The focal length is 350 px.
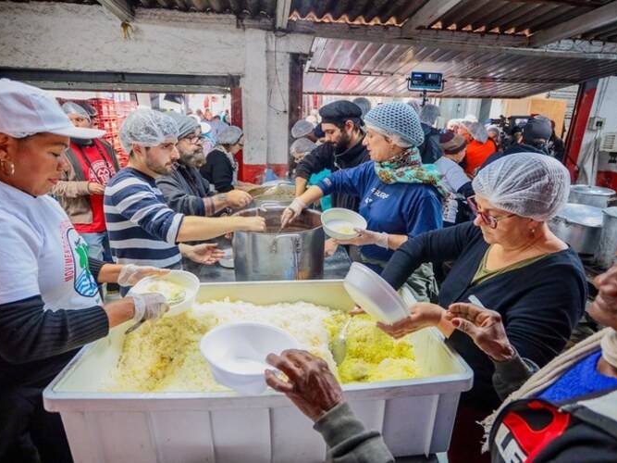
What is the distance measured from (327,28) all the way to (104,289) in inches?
183

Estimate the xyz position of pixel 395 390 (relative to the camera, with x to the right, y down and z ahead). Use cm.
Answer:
(28, 50, 111)

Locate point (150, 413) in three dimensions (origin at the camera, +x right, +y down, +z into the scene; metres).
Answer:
(-0.47, 0.54, 1.07)

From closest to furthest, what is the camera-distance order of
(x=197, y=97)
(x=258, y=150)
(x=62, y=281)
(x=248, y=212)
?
1. (x=62, y=281)
2. (x=248, y=212)
3. (x=258, y=150)
4. (x=197, y=97)

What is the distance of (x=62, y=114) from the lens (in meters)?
1.29

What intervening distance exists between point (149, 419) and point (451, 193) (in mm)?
3882

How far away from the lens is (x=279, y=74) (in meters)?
5.64

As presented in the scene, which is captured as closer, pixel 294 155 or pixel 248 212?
pixel 248 212

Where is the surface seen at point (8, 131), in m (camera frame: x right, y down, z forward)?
(-0.94, -0.32, 1.14)

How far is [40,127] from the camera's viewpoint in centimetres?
119

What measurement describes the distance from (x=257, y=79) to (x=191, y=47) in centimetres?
103

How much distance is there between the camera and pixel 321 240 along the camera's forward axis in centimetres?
216

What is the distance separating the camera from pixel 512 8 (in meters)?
4.76

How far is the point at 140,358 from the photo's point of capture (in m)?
1.45

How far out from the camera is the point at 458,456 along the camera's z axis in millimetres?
1617

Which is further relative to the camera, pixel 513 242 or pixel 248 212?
pixel 248 212

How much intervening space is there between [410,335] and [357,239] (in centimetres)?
77

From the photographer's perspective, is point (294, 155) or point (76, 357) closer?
point (76, 357)

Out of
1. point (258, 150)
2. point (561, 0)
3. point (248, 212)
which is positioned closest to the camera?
point (248, 212)

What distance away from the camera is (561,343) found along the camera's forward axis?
1310mm

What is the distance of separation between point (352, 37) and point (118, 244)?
4.68 metres

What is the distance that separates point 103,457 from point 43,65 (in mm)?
5933

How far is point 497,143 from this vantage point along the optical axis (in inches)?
287
